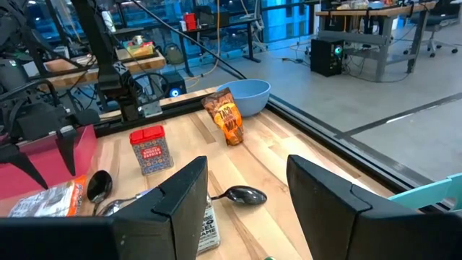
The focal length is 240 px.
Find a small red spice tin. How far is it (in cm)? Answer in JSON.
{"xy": [148, 141], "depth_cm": 44.4}
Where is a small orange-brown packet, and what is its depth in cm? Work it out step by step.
Pixel: (219, 104)
Opposite edges: (214, 93), (239, 142)
Size in the image = √((239 - 214)² + (142 - 93)²) = 55 px
Physical size ≈ 12.1 cm
Distance = focal length × physical size / size in the image = 240 × 12.1 / 55 = 52.8 cm
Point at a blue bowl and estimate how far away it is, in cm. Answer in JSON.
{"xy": [249, 89], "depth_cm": 70.2}
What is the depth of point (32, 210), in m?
0.366
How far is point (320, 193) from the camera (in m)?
0.080
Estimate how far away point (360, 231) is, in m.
0.061
